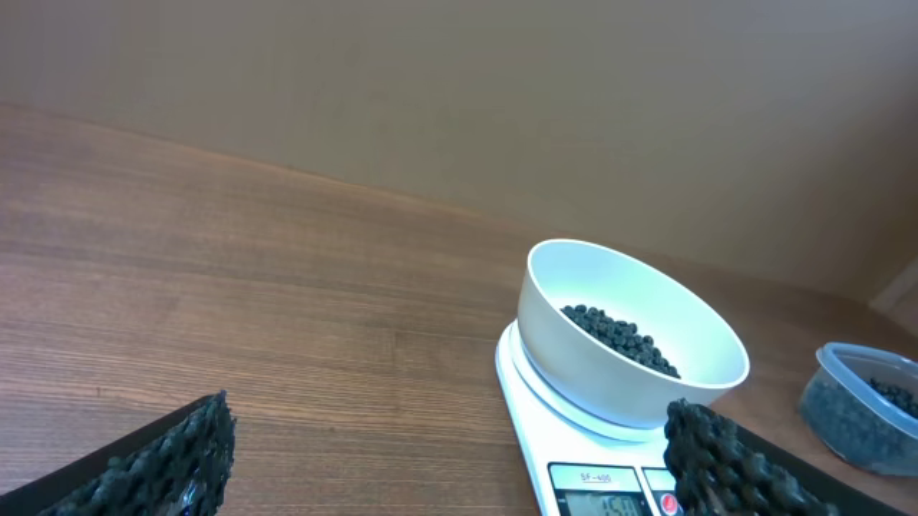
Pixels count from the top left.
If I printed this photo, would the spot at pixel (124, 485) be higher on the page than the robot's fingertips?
No.

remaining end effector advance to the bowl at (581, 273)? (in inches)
11.4 in.

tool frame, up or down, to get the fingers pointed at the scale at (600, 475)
Down.

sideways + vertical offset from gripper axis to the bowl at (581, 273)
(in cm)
10.6 cm to the right, 11.9 cm down.

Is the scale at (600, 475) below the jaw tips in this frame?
Yes.

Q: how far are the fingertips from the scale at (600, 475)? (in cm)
24.3 cm.

